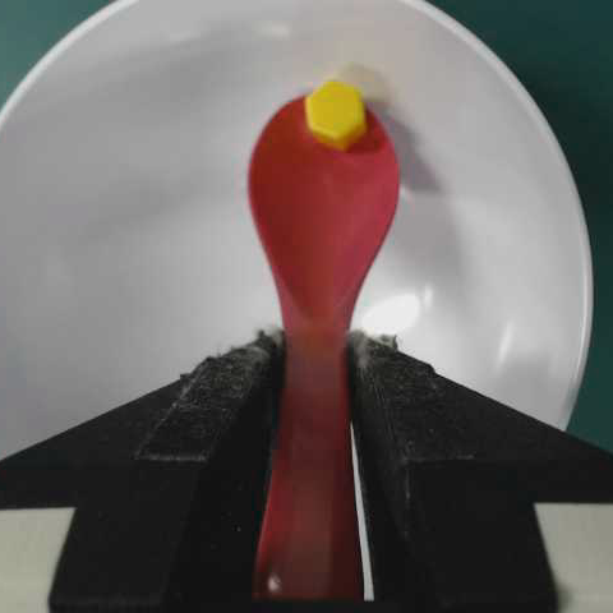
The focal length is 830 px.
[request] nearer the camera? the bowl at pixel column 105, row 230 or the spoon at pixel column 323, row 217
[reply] The spoon.
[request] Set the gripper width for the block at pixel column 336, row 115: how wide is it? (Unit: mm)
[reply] Around 15mm.
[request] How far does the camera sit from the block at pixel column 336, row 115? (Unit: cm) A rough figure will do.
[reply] Around 20cm.
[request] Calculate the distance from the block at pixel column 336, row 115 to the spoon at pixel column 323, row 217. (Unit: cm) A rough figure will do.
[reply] Around 3cm.
